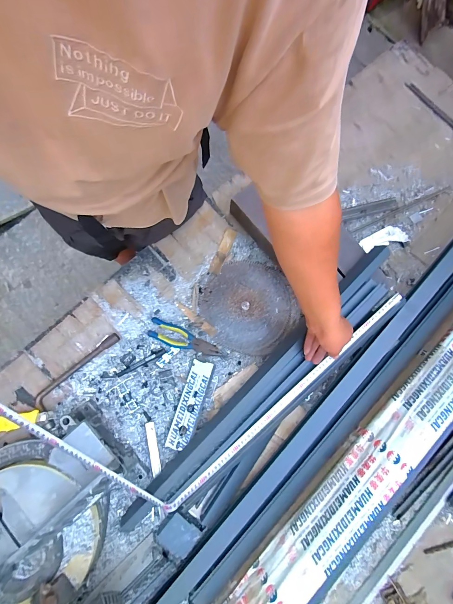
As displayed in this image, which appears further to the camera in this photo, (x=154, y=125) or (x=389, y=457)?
(x=389, y=457)

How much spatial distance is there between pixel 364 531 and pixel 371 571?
0.626 feet

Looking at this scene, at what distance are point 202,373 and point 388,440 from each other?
433 mm

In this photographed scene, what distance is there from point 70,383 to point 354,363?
2.290 ft

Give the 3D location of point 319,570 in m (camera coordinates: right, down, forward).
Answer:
(0.177, 0.515, 0.542)

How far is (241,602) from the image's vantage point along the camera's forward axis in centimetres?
56.3

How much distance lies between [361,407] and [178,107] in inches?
27.95

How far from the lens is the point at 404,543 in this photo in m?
0.644

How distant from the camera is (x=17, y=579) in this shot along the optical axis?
0.550 metres

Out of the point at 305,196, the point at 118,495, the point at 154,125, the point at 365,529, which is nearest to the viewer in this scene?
the point at 154,125

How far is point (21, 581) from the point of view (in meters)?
0.549

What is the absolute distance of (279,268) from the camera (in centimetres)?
77.8

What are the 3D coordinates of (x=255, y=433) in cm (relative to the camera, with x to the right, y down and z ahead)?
(6.6, 29.5, 63.1)

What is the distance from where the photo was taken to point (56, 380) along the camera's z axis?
68.4 centimetres

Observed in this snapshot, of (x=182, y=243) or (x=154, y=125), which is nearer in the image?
(x=154, y=125)

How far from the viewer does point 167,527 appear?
60.4 centimetres

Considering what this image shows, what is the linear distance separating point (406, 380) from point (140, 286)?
684 millimetres

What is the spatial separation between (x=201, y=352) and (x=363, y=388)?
40.8 cm

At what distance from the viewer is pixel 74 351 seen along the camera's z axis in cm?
70.4

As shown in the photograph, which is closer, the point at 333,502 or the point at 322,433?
the point at 333,502

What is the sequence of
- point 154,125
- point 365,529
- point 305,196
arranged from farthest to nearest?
point 365,529 > point 305,196 > point 154,125

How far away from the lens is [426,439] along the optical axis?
22.79 inches

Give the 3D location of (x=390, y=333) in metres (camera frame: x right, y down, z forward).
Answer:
(0.391, 0.075, 0.676)
